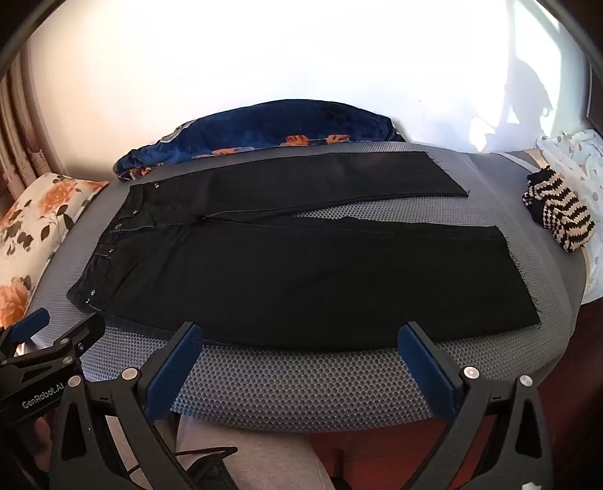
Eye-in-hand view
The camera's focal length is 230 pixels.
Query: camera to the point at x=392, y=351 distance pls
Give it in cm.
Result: about 21.4 cm
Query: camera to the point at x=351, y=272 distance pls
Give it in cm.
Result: about 27.9 cm
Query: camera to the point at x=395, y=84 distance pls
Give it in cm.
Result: about 47.8 cm
